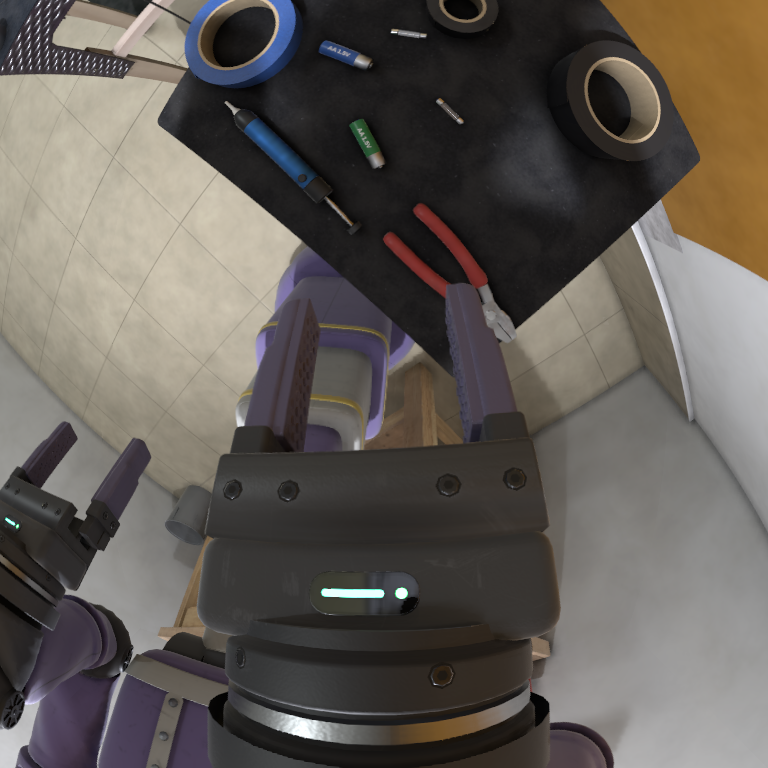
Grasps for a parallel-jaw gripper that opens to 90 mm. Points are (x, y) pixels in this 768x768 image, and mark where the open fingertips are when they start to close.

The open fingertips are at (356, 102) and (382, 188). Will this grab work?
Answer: Yes

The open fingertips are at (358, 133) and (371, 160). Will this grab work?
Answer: No

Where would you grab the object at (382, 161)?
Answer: [[351, 153], [387, 136]]

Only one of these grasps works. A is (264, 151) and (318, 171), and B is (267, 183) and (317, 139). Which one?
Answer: B

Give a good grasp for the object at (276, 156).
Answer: [[262, 161], [291, 131]]

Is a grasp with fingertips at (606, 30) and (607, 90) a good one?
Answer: Yes

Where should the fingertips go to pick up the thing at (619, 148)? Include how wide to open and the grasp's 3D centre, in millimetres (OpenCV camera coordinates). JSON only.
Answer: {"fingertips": [[616, 126], [628, 168]], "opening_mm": 44, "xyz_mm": [227, -225, 238]}

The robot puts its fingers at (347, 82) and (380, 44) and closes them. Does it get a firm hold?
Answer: Yes

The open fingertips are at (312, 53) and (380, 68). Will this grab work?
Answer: Yes

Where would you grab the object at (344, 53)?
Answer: [[338, 72], [356, 42]]

